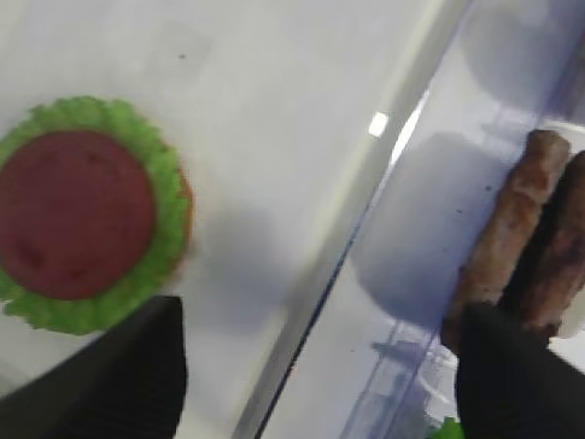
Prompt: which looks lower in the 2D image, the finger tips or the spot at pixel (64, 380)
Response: In the 2D image, the spot at pixel (64, 380) appears lower than the finger tips.

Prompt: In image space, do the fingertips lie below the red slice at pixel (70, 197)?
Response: Yes.

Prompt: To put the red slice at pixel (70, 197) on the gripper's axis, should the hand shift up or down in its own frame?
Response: Go down.

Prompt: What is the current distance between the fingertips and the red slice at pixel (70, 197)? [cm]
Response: My estimate: 20.4 centimetres.

